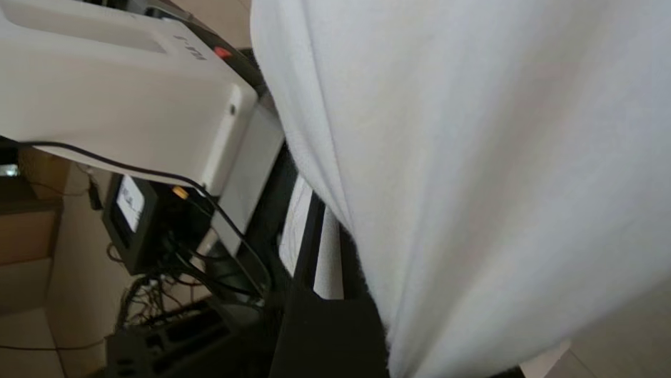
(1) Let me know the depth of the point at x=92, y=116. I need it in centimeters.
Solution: 40.8 cm
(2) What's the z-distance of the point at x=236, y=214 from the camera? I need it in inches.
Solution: 18.8 in
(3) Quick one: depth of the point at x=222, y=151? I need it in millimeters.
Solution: 483 mm
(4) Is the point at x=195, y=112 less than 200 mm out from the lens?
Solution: nope
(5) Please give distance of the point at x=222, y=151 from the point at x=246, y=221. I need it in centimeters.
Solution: 8.0 cm
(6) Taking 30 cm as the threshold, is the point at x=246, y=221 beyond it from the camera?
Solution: yep
